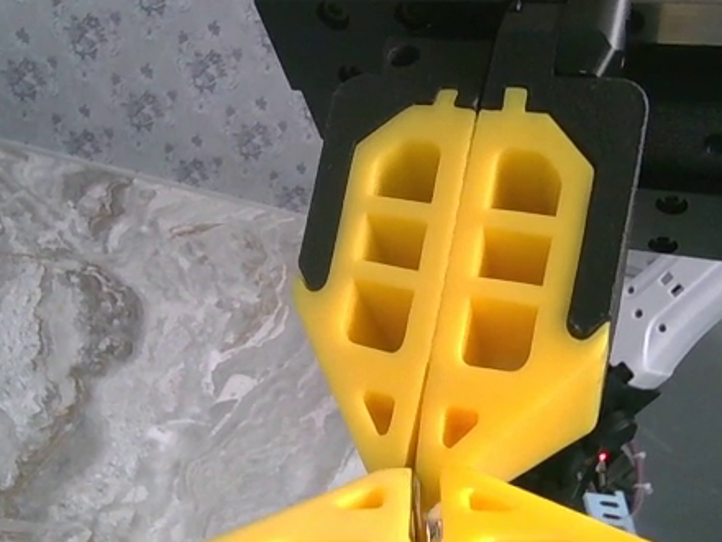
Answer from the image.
Operator: Is the surface at (23, 291) at a shallower depth than the surface at (606, 191)? Reply YES or NO.
Robot: NO
Operator: If you measured straight from the surface at (222, 509) to the surface at (23, 291) with a ruler, what would you get? (in cm) Tell me briefly.
Robot: The distance separating the surface at (222, 509) and the surface at (23, 291) is roughly 23.9cm.
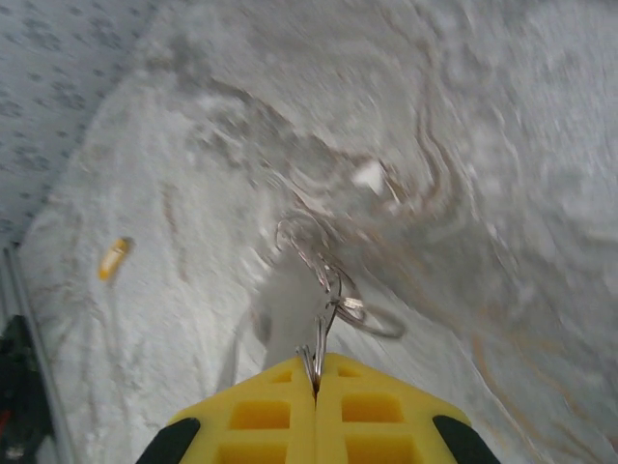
Operator: Is the surface at (338, 195) at a shallower depth than the surface at (323, 417)? Reply YES or NO.
Robot: NO
Operator: If you measured straight from the surface at (100, 163) to the surface at (420, 33) with a ruler, what would you get? (in cm) Tell me briefly.
Robot: The distance separating the surface at (100, 163) and the surface at (420, 33) is roughly 42.7cm.
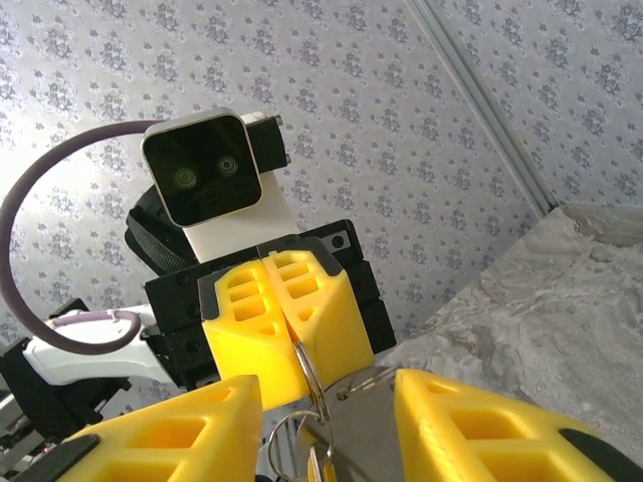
Operator: Is the surface at (235, 466) at a shallower depth than the surface at (23, 259)? Reply YES or NO.
Robot: YES
Operator: If you measured straight from the surface at (48, 264) to the surface at (130, 451) with a ruler, what would you get? (in cm) Tell me briefly.
Robot: The distance separating the surface at (48, 264) and the surface at (130, 451) is roughly 79.1cm.
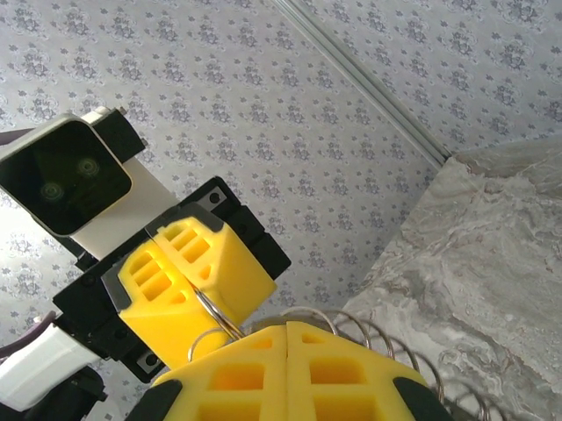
Operator: If you measured straight from the surface at (230, 140) to the surface at (214, 146) with a ruler, what would you get? (in cm) Tell me briefly.
Robot: The distance separating the surface at (230, 140) and the surface at (214, 146) is roughly 3.8cm.
